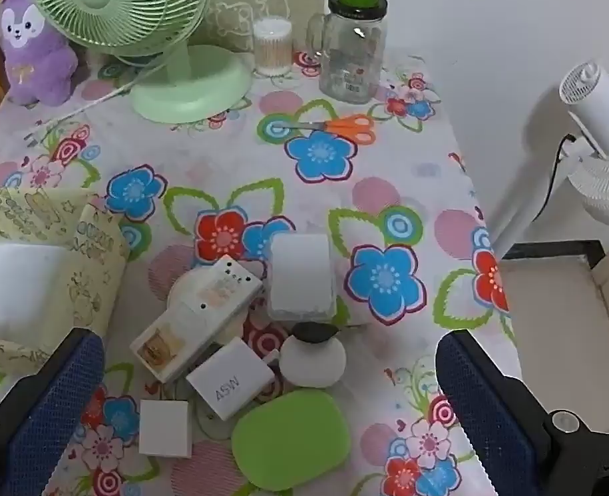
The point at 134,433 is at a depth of 30.1 cm.
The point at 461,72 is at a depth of 64.8 cm.
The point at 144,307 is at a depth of 36.4 cm.
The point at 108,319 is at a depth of 34.0 cm.
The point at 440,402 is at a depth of 32.7 cm.
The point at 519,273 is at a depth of 125.1 cm.
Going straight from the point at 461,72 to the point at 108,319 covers 67.1 cm.
